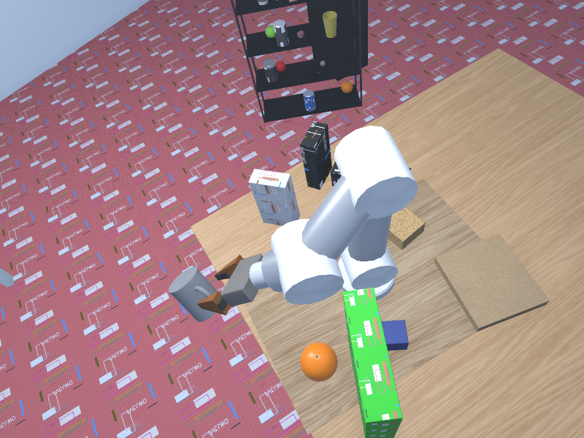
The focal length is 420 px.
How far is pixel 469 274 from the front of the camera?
0.953m

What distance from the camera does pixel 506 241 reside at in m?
1.010

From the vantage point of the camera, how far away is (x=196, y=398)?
71.57 inches

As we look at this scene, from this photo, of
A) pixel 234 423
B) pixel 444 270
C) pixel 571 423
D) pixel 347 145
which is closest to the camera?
pixel 347 145

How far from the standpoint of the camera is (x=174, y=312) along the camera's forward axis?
2054mm

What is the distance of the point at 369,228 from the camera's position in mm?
765

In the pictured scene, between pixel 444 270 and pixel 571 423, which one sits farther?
pixel 444 270

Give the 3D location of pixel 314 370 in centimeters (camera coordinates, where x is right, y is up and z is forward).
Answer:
(4.6, -30.5, 84.8)

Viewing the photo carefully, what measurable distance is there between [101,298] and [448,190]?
180.7cm

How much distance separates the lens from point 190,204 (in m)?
2.414

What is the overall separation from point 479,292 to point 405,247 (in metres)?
0.197

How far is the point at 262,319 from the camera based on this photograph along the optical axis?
39.09 inches

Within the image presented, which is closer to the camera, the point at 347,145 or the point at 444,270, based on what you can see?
the point at 347,145

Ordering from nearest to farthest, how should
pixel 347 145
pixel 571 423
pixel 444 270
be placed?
pixel 347 145 < pixel 571 423 < pixel 444 270

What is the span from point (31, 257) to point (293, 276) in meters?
2.246

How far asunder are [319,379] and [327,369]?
29 millimetres

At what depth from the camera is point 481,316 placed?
89.8 cm

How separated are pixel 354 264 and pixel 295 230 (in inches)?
8.57

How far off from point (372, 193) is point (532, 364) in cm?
54.0

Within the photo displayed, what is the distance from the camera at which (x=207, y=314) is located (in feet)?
2.907

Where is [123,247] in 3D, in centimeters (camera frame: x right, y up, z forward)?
(-92.5, -15.5, 231.7)

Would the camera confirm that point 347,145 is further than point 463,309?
No

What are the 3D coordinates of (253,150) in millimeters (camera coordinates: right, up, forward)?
(-234, 421, 2573)
